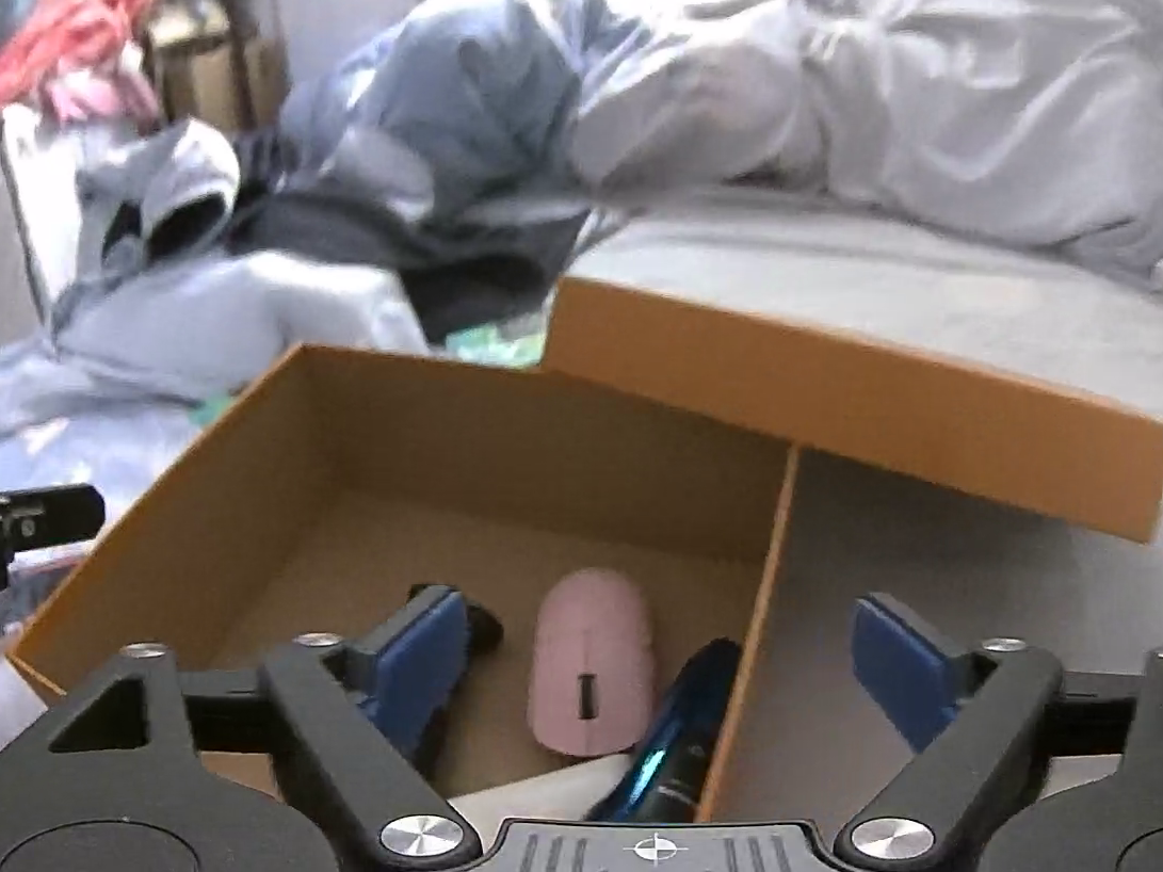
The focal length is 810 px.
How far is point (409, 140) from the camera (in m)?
0.91
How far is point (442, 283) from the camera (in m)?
0.69
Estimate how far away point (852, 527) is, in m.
0.46
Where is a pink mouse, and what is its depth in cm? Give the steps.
Location: (593, 666)
Opposite edges: (533, 656), (652, 669)
Size in pixels = √((652 - 533)² + (669 - 656)²) = 120 px
Real size ≈ 5.5 cm
Distance = focal length × real size / size in pixels = 810 × 5.5 / 120 = 37.1 cm
